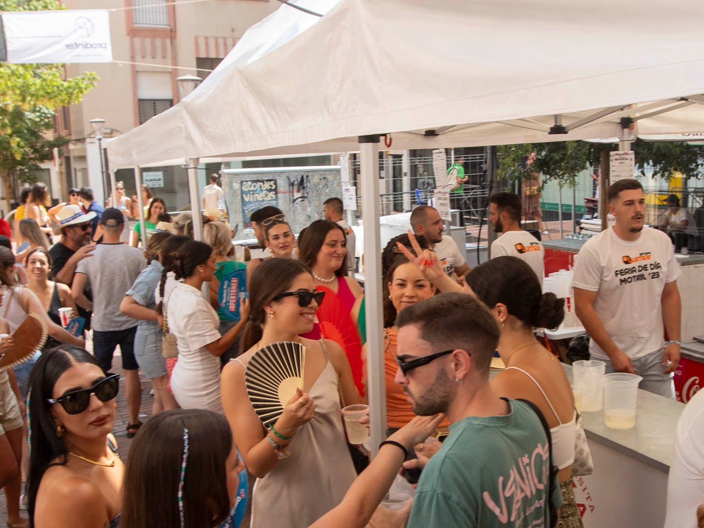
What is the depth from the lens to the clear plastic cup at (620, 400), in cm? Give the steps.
Edges: (624, 371), (616, 430)
Actual size across the view ~ 27.1 cm
Size in pixels = sqrt((624 - 616)**2 + (430 - 371)**2) = 60 px
Focal length ~ 810 px
Distance from the camera = focal length * actual size / size in pixels = 810 * 27.1 / 60 = 365.9 cm
